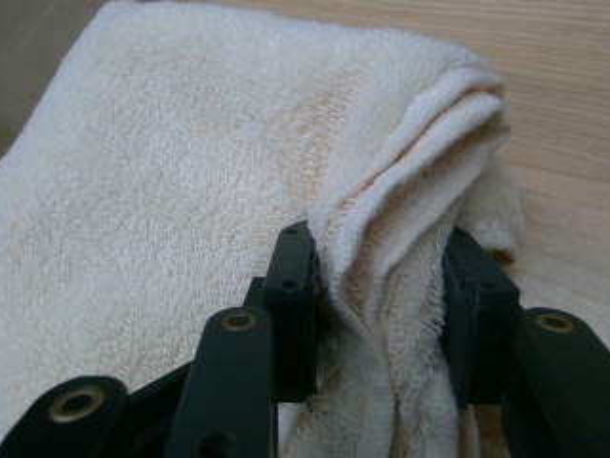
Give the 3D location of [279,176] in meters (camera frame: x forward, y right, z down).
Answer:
(0.104, -0.006, -0.013)

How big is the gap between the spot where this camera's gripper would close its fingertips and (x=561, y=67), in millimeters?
86

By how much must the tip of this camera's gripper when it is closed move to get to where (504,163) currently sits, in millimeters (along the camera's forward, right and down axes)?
(4, 41, -28)

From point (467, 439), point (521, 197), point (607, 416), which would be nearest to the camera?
point (607, 416)

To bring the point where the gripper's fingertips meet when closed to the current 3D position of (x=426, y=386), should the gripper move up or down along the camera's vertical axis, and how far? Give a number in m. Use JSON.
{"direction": "down", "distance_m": 0.024}

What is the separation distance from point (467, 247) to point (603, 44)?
0.292 feet

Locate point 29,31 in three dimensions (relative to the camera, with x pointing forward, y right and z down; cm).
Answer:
(21.4, -13.6, -9.8)

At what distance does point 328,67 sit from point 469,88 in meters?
0.03

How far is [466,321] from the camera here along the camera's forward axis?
7.2cm

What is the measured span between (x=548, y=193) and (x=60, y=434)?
0.12 m

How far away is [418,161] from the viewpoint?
0.268 ft

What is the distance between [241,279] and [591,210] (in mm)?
93

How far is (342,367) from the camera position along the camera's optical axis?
3.45 inches

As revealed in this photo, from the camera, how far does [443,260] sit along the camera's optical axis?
8.5 centimetres

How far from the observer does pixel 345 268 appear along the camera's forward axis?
84 mm

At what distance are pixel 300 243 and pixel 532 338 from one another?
0.05 m

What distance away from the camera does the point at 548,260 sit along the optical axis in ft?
0.34

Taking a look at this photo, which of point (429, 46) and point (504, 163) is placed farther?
point (504, 163)

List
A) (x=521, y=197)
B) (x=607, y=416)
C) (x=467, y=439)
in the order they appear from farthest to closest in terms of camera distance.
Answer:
1. (x=521, y=197)
2. (x=467, y=439)
3. (x=607, y=416)

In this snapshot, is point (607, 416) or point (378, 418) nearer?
point (607, 416)

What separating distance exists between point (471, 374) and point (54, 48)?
253mm

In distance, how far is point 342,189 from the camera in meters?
0.09

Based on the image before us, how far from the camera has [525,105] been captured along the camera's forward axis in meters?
0.12

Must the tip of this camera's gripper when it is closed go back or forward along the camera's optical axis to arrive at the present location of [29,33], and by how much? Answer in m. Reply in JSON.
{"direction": "forward", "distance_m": 0.103}

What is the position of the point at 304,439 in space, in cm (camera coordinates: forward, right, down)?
(8.9, 0.0, 4.5)

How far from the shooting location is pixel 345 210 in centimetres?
8.7
